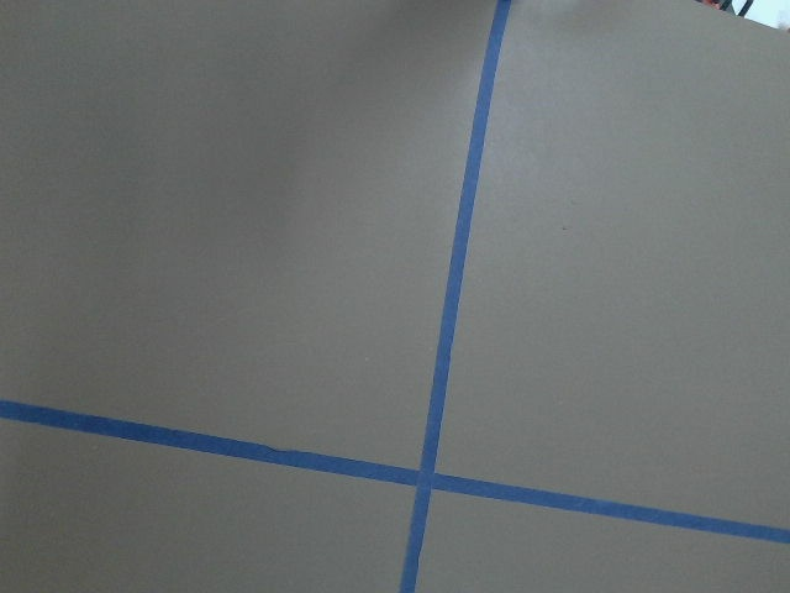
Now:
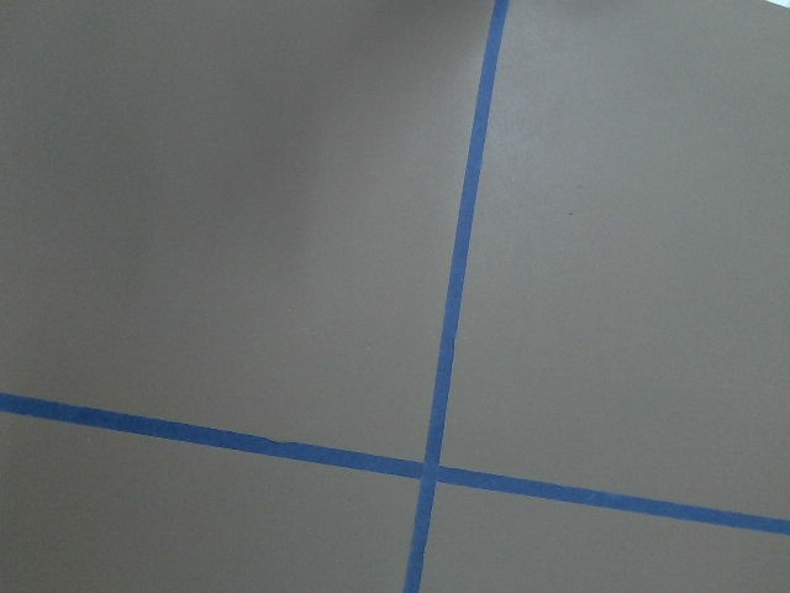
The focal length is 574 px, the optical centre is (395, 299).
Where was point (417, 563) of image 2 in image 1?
[413, 568]
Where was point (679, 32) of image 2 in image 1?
[670, 52]
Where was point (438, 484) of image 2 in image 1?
[433, 491]
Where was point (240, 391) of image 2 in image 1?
[241, 399]
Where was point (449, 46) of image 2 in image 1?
[448, 63]
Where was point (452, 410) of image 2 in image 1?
[447, 419]
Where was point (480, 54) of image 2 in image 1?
[478, 72]
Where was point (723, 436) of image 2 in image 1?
[708, 445]
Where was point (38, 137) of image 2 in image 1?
[44, 149]
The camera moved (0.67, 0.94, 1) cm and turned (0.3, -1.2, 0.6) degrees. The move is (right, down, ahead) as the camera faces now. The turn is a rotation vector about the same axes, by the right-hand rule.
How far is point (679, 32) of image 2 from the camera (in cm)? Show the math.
Same point in image 1: (670, 52)
Lens distortion: small
Without the rotation = (670, 52) rotated by (-0.3, 1.2, -0.6) degrees = (682, 50)
Disparity in y = 50 − 32 = 18 px
Pixels from centre = 50 − 299 = -249 px
Depth = (focal length × move down − pixels from centre × move ahead) / disparity = (574 × 0.94 − (-249) × 1) / 18 = (539.56 − (-249)) / 18 = 788.56 / 18 = 43.8 cm
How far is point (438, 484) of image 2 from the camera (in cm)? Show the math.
Same point in image 1: (433, 491)
Lens distortion: small
Without the rotation = (433, 491) rotated by (-0.3, 1.2, -0.6) degrees = (447, 494)
Disparity in y = 494 − 484 = 10 px
Pixels from centre = 494 − 299 = 195 px
Depth = (focal length × move down − pixels from centre × move ahead) / disparity = (574 × 0.94 − 195 × 1) / 10 = (539.56 − 195) / 10 = 344.56 / 10 = 34.5 cm
